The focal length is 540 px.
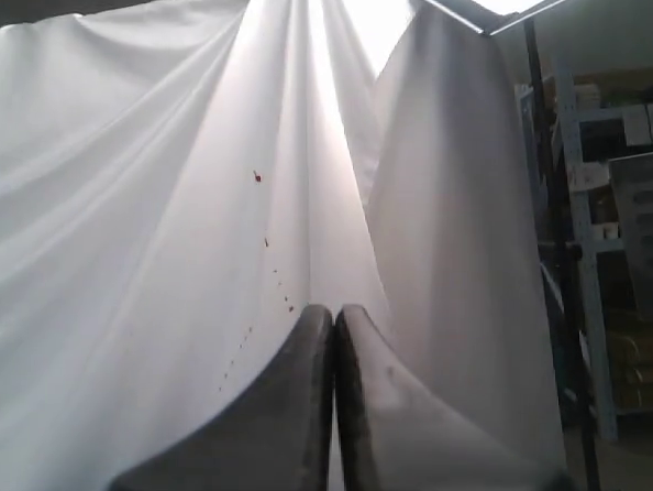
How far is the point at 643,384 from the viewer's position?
2.514 meters

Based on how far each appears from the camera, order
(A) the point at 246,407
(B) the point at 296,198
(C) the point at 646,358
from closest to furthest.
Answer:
1. (A) the point at 246,407
2. (B) the point at 296,198
3. (C) the point at 646,358

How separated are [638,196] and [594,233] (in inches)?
64.41

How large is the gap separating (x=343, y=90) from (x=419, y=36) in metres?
0.153

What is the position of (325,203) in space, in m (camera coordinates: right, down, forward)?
(-0.001, -0.065, 0.830)

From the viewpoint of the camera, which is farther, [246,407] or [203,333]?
[203,333]

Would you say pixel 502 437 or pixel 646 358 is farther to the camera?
pixel 646 358

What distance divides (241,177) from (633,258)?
78.4 cm

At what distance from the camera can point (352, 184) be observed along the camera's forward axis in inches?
32.91

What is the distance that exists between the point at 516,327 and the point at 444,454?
2.814 ft

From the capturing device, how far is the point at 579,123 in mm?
2569

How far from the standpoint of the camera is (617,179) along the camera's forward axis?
1.129 metres

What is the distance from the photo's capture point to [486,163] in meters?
0.866

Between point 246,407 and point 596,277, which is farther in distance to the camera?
point 596,277

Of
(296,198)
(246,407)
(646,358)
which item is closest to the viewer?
(246,407)

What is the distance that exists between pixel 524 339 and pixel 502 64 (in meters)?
0.435

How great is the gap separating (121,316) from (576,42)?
8.394ft

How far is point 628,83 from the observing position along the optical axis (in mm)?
2598

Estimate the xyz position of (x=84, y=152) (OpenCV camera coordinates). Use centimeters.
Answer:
(-38.3, -14.7, 85.5)

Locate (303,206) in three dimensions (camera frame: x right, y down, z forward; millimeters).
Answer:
(-35, -60, 833)

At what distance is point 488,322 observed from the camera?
0.865 metres

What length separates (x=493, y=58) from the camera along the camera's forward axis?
851 millimetres

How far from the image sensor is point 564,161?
259.5cm
